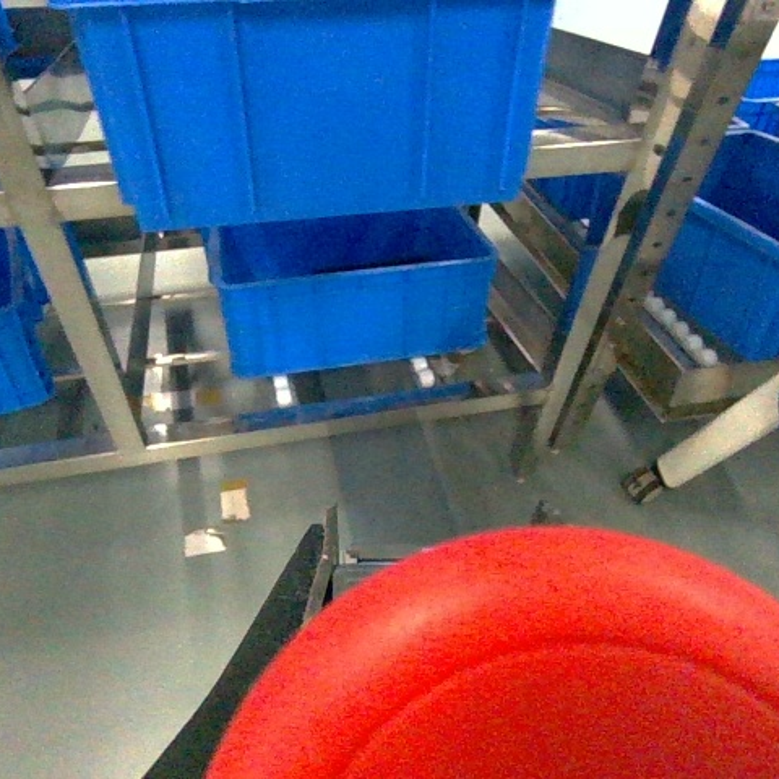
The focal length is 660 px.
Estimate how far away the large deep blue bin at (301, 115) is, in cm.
49.7
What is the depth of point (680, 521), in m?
1.185
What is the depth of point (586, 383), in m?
1.106
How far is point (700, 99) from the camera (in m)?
0.738
